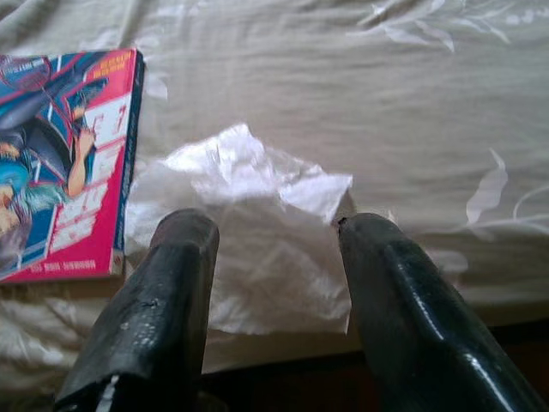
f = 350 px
Please estimate how far the spot at <292, 27> lies from the crinkled plastic wrapper near <256, 232>. Reply in plain English.
The distance is about 21.9 cm.
The crinkled plastic wrapper near <256, 232> and the spot at <292, 27>: which one is nearer to the camera? Reply in plain English.
The crinkled plastic wrapper near <256, 232> is nearer the lens.
Could you estimate how far the spot at <13, 336> is from the camera? Reply in plain English.
Maybe 24.9 cm.
From where the camera sits, does the spot at <65, 185> lie nearer than the spot at <259, 67>? Write 1 for yes and 0 for no.
1
Next, the distance between the spot at <13, 336> and the spot at <311, 70>. Reply in plain English.
It's about 32.5 cm.
distance from the spot at <333, 141> to the spot at <400, 125>? Reply in plain English.
roughly 6.2 cm
i need the depth for the spot at <333, 141>
Reply in plain English.
Roughly 29.9 cm from the viewpoint.
Checking: how far is the spot at <311, 70> from my camera right now? Reply in plain English.
Somewhere near 32.8 cm.
